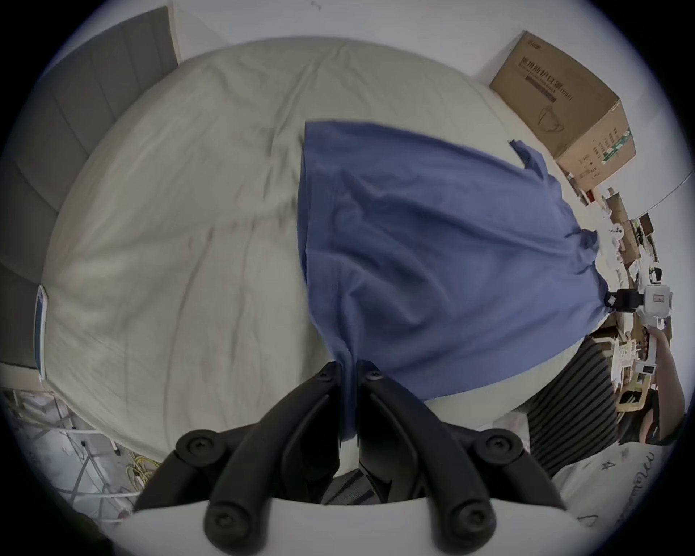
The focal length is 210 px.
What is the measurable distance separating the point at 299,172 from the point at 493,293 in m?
0.225

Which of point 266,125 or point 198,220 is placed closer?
point 198,220

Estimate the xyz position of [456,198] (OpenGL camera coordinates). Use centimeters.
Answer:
(11.5, 8.6, -18.9)

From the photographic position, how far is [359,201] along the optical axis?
177 millimetres

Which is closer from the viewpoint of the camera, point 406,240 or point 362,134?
point 406,240

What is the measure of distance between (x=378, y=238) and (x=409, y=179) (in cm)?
8.0

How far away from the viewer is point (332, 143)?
0.189 m

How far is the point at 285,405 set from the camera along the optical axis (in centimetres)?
6.7

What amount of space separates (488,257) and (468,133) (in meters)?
0.261

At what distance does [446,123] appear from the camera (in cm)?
25.6

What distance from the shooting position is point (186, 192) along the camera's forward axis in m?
0.151

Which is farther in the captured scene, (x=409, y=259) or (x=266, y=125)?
(x=266, y=125)

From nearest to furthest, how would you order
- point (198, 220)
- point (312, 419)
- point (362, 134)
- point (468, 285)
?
point (312, 419), point (198, 220), point (468, 285), point (362, 134)

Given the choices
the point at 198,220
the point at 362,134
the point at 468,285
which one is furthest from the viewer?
the point at 362,134

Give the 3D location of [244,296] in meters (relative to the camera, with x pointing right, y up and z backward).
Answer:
(-0.082, -0.014, -0.150)

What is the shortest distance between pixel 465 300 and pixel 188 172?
1.021ft

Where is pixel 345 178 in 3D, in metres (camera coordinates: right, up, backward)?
(-0.003, 0.094, -0.179)

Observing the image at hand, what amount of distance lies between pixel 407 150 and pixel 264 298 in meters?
0.216

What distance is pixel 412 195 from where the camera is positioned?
0.604 ft

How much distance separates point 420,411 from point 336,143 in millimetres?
236

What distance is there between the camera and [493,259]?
0.182 metres

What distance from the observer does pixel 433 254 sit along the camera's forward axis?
177 mm

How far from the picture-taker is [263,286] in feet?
0.496
